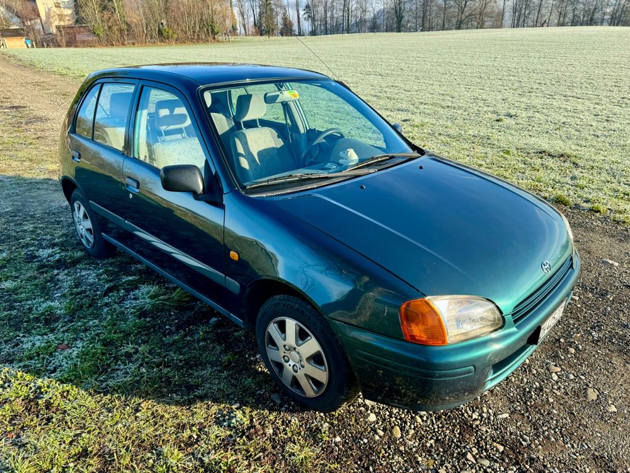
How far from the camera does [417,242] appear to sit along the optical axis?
2234mm

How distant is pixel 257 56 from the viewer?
32938 mm

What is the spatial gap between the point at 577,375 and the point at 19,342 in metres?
3.72

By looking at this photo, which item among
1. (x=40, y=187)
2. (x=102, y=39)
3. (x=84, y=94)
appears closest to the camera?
(x=84, y=94)

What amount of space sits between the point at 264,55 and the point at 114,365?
33.9 meters

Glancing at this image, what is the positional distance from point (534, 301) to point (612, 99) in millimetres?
16126

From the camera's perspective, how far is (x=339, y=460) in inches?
88.1

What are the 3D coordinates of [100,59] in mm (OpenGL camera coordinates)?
(-14147, 11654, -29125)

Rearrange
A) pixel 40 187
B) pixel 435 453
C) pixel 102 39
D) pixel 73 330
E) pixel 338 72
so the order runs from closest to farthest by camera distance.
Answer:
pixel 435 453 → pixel 73 330 → pixel 40 187 → pixel 338 72 → pixel 102 39

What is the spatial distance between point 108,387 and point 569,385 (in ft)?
9.23

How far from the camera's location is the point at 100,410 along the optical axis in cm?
250

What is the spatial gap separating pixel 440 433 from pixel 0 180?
22.6 feet

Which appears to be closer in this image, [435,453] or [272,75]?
[435,453]

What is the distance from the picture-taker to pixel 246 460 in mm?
2236

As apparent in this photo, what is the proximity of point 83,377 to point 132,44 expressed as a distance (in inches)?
2430

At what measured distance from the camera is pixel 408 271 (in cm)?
205

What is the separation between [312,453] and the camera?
7.45 feet

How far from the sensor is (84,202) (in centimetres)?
404

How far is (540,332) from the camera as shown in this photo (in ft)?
7.48

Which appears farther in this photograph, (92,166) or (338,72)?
(338,72)

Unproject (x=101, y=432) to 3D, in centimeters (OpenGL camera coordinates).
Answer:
(-114, -105, -237)

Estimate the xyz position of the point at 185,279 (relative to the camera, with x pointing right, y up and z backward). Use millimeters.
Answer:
(-910, -303, -3105)

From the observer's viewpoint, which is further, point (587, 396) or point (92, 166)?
point (92, 166)
